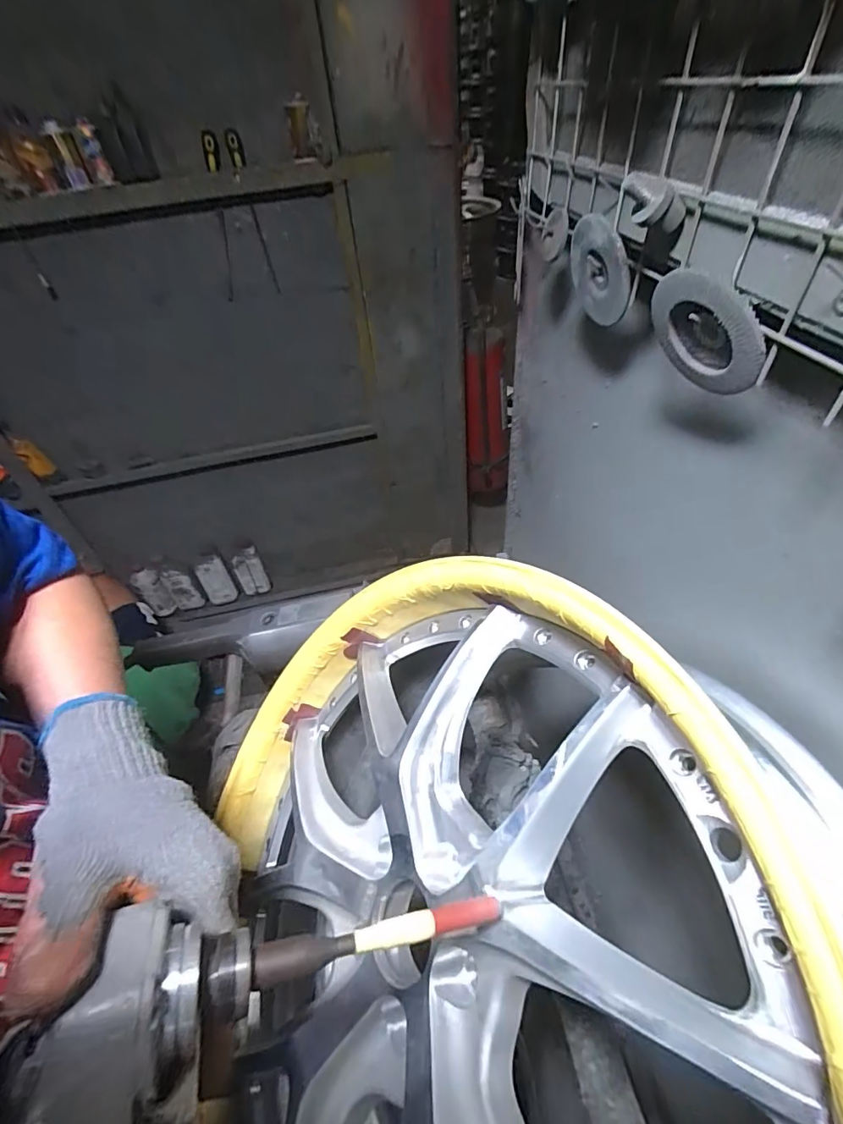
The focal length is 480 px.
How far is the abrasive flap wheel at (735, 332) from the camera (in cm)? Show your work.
Opposite edges: (708, 275), (709, 392)
Physical size ≈ 8.8 cm
Apparent size = √((709 − 708)² + (392 − 275)²) = 117 px
Depth = focal length × physical size ÷ apparent size = 480 × 8.8 ÷ 117 = 36.1 cm
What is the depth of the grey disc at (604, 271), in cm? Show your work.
Opposite edges: (591, 213), (608, 327)
Physical size ≈ 11.6 cm
Apparent size = √((608 − 591)² + (327 − 213)²) = 115 px
Depth = focal length × physical size ÷ apparent size = 480 × 11.6 ÷ 115 = 48.4 cm
